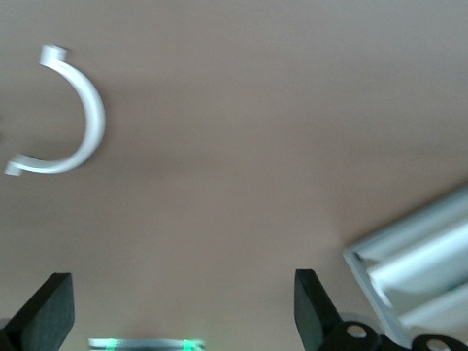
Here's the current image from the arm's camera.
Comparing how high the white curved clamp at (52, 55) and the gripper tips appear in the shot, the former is higher.
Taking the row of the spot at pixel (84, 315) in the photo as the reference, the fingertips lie above it.
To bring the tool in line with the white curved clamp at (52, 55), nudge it left.
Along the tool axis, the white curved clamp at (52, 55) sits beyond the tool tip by 33.4 cm.
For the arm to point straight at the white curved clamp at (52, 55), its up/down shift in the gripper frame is 13.9 cm up.
